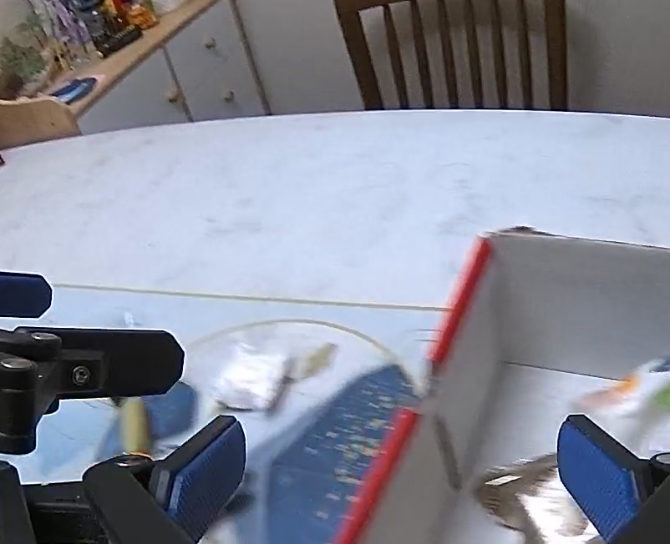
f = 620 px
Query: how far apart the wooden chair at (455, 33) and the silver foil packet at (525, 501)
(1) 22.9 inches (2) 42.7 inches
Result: 2
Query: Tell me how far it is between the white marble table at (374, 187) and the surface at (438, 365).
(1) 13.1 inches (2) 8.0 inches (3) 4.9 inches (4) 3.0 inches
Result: 1
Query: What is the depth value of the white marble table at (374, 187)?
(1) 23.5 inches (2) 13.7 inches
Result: 1
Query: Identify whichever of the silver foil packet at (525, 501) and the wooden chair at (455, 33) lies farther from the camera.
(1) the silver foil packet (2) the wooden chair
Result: 2
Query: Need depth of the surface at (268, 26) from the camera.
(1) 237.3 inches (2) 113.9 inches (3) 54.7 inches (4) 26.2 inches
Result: 3
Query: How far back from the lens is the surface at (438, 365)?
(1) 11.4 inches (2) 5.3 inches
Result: 1
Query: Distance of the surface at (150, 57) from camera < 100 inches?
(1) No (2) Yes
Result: 2
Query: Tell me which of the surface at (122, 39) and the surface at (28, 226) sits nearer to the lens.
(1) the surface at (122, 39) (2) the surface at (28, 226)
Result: 2
